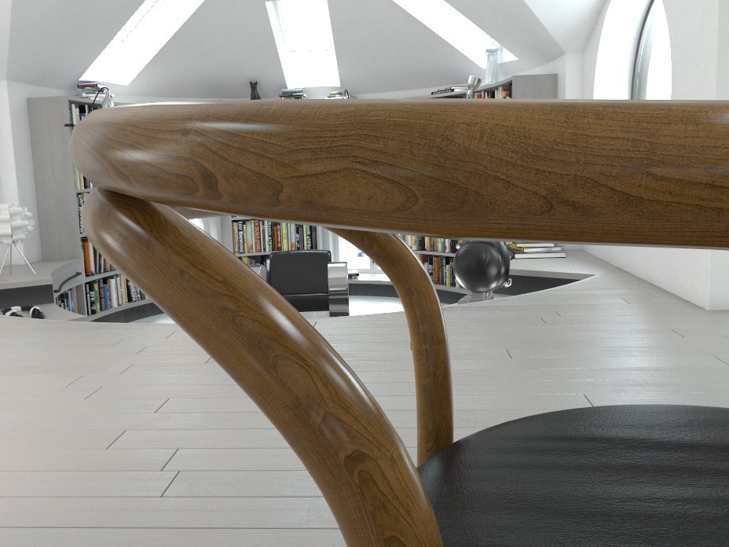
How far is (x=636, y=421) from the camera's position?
0.56m

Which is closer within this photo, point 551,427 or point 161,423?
point 551,427

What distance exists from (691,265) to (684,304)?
193mm

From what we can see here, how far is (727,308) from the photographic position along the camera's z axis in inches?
125

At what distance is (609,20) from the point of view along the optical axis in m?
4.61

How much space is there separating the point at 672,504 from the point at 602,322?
106 inches

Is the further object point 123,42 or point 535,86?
point 123,42

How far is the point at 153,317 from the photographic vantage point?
22.2 feet

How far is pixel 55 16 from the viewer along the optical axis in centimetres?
501

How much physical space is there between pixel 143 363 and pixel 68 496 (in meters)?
1.07

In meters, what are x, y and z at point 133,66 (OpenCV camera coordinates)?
(-2.22, -1.99, 6.62)

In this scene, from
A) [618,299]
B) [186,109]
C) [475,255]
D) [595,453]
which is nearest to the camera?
[186,109]

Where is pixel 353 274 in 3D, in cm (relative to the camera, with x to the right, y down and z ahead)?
(-12, 1, 760)

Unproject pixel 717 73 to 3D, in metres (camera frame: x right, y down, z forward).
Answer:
(1.52, -0.86, 3.01)

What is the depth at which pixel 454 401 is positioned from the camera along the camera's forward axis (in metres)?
2.07

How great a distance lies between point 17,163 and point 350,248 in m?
25.0

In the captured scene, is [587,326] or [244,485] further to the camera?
[587,326]

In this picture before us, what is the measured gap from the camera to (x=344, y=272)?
17.3 ft

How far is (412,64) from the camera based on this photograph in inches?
272

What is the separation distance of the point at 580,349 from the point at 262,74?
5.54 m

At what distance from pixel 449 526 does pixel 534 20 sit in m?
4.96

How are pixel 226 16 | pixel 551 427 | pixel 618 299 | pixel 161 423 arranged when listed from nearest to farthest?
pixel 551 427 < pixel 161 423 < pixel 618 299 < pixel 226 16

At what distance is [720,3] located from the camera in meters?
2.96
